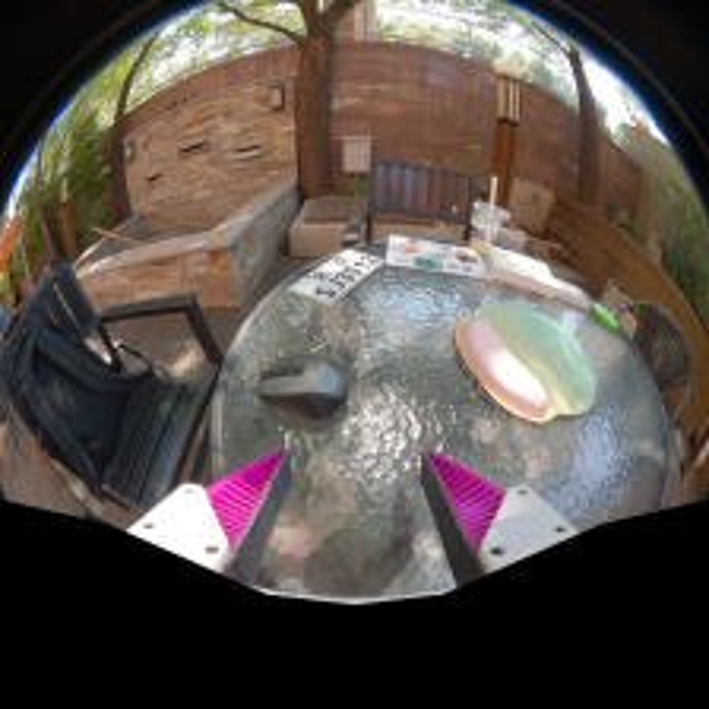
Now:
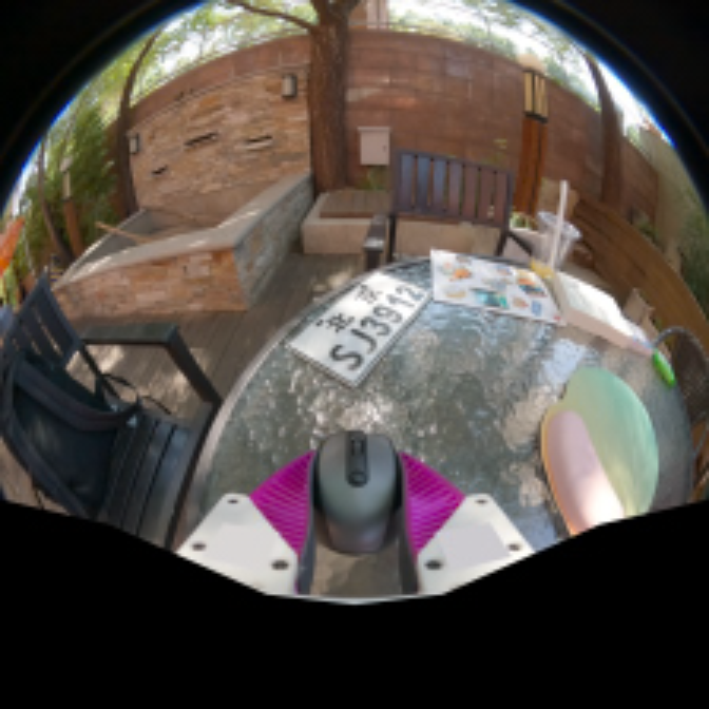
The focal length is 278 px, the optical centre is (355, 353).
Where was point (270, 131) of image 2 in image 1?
[259, 141]
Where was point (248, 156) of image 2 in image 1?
[238, 165]
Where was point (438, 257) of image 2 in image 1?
[394, 240]
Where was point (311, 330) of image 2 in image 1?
[302, 281]
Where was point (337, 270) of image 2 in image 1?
hidden
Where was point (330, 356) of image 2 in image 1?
[315, 292]
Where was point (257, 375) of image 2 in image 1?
[268, 304]
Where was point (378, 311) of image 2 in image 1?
[347, 270]
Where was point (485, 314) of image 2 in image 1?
[424, 273]
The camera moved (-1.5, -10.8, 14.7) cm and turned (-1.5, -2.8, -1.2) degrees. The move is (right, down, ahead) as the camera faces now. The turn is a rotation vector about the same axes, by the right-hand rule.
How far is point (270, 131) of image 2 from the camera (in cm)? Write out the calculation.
Same point in image 1: (259, 141)
Lens distortion: too large to triangulate
Depth ≈ 207.0 cm
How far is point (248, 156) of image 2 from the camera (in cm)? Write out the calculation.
Same point in image 1: (238, 165)
Lens distortion: too large to triangulate
Depth ≈ 227.6 cm
